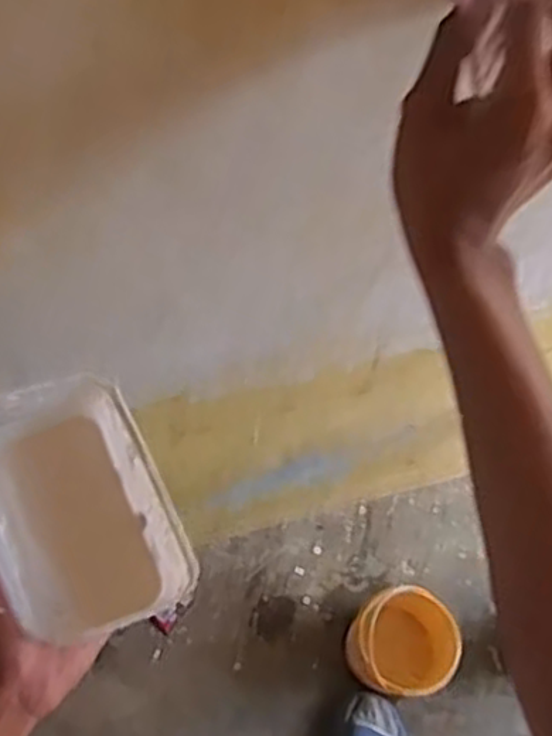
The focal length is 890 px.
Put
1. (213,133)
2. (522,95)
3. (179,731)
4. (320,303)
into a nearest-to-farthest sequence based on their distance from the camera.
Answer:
(522,95), (213,133), (320,303), (179,731)

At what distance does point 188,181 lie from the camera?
0.586 metres

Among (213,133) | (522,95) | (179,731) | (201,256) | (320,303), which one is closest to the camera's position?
(522,95)

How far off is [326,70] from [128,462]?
11.19 inches

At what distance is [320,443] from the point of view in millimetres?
1243

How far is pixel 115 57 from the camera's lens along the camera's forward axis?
456 mm

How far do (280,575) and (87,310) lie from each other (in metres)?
1.015

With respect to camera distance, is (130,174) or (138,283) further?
(138,283)

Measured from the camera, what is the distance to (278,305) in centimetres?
80.4

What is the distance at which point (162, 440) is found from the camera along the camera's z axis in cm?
101.7

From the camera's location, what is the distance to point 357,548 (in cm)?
165.3

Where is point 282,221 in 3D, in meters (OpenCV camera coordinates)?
(0.004, -0.112, 0.679)

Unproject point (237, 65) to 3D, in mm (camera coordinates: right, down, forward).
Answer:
(-22, -169, 493)

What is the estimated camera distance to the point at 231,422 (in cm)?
106.1

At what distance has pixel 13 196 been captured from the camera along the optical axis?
1.732ft

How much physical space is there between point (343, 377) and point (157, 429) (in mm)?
220

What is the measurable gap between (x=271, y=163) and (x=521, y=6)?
219 mm

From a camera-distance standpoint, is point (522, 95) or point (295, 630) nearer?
point (522, 95)

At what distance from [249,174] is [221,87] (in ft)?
0.330

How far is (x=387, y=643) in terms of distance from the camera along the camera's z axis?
145.4 centimetres

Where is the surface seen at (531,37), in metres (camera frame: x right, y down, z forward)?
(0.113, -0.148, 0.410)

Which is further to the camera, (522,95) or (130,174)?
(130,174)

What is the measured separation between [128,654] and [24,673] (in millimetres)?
1019
